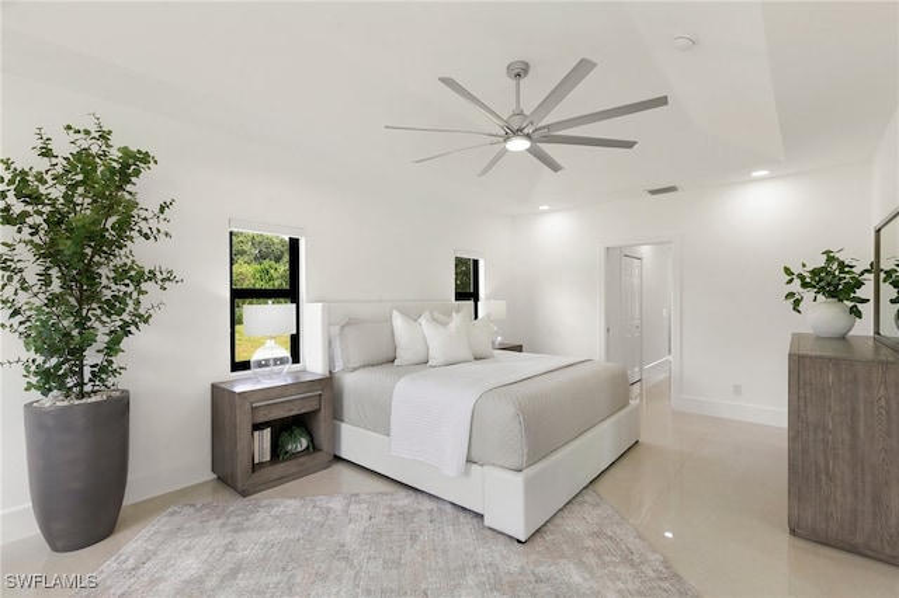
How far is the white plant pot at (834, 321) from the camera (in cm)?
289.1
